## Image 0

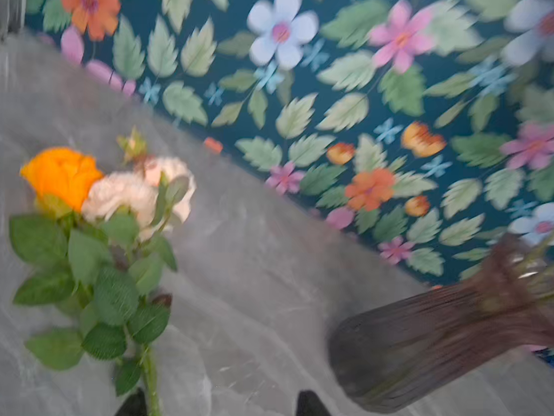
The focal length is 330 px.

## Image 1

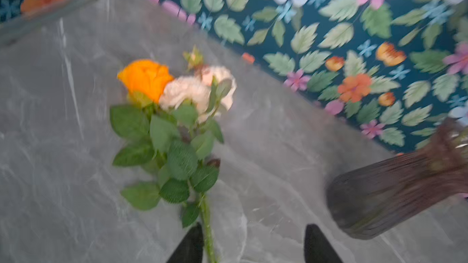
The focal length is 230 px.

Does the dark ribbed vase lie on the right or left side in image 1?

right

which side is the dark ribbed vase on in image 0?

right

